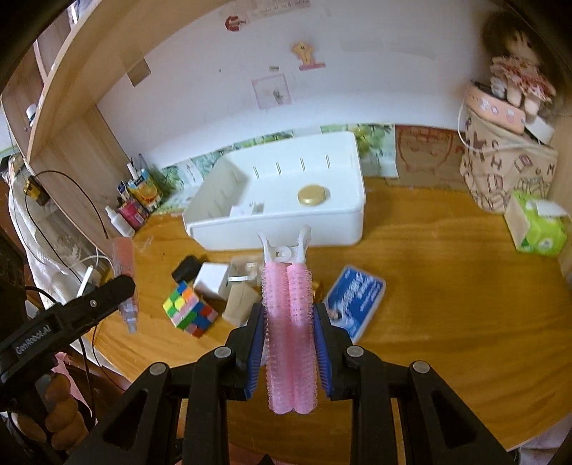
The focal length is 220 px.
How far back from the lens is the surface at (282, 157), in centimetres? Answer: 47.3 cm
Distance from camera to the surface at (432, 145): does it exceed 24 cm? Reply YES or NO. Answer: YES
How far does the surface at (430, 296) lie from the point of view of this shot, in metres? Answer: 0.248 m
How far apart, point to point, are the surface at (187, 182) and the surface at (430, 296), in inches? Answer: 27.1 in
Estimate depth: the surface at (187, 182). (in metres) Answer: 0.618 m
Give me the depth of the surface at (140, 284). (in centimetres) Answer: 42.7 cm
